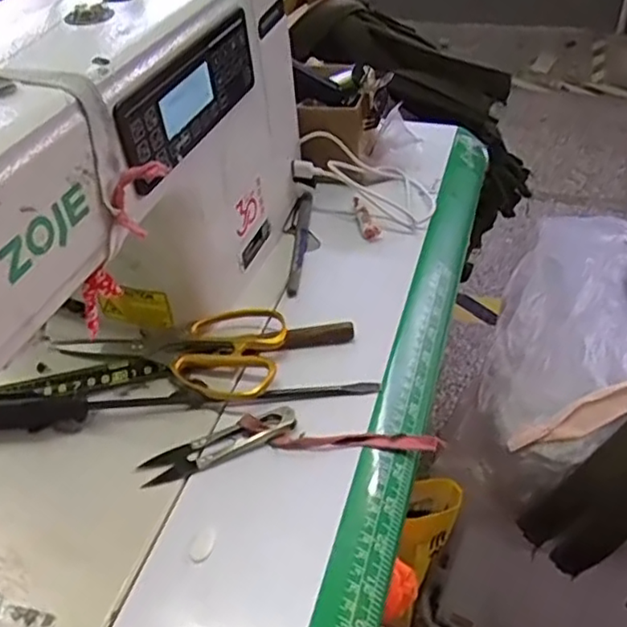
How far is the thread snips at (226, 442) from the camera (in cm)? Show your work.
Edge pixels: (141, 485), (296, 421)
Real size ~ 10.4 cm
Apparent size = sqrt((296 - 141)**2 + (485 - 421)**2) = 168 px
Focal length ~ 650 px
Distance from the camera = focal length * real size / apparent size = 650 * 10.4 / 168 = 40.2 cm
